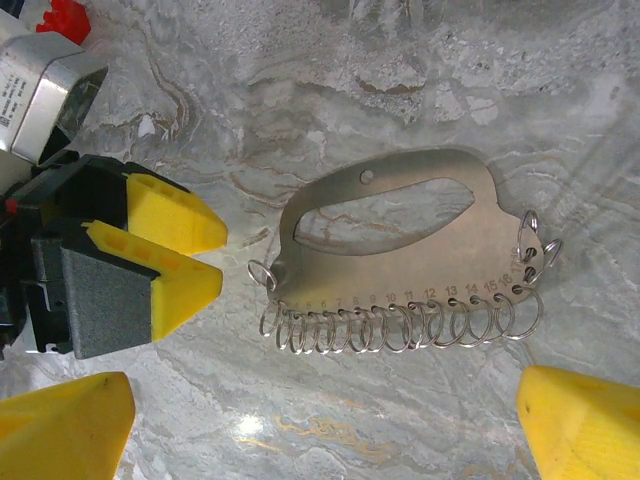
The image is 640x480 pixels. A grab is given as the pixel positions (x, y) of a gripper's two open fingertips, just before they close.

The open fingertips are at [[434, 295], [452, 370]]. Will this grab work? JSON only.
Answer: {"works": true}

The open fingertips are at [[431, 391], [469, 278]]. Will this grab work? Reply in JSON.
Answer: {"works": true}

